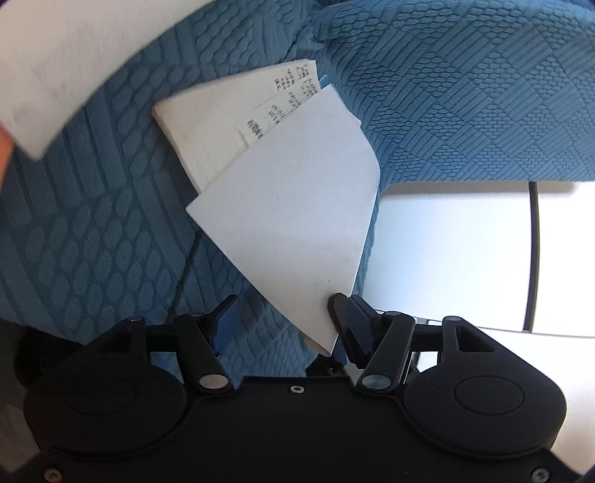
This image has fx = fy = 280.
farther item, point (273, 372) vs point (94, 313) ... point (273, 372)
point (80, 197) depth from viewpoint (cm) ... 8.9
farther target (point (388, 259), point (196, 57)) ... point (388, 259)
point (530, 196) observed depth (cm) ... 43.2
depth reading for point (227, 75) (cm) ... 15.6
